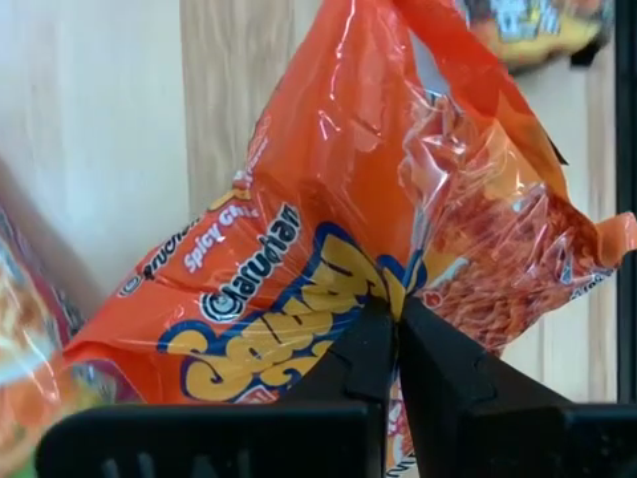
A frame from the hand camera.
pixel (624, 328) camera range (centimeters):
24
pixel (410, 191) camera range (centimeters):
10
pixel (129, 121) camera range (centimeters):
17
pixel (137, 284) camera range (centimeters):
12
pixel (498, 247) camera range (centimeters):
10
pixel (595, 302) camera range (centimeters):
23
